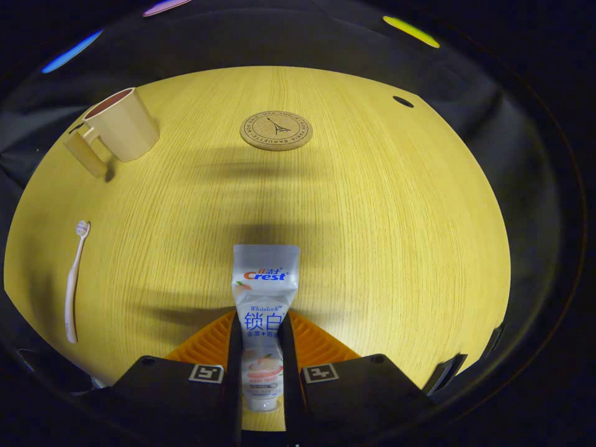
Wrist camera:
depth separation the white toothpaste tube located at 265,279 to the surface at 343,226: 6.3cm.
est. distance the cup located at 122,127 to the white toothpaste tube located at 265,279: 24.9cm.
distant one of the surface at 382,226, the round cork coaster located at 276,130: The round cork coaster located at 276,130.
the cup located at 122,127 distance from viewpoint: 13.8cm.
